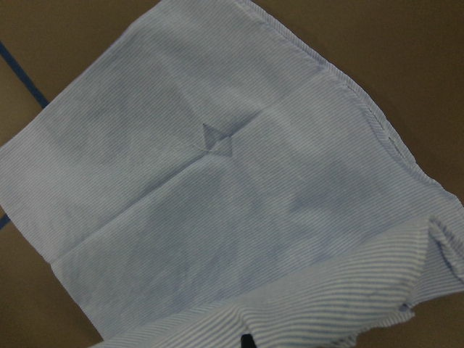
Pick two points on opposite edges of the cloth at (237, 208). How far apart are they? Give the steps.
True size ≈ 38.0 cm
Endpoints: (98, 329), (367, 96)
Size in pixels = √((367 − 98)² + (329 − 96)²) = 356 px
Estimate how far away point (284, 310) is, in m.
0.17
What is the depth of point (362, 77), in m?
0.29
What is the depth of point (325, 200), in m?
0.31
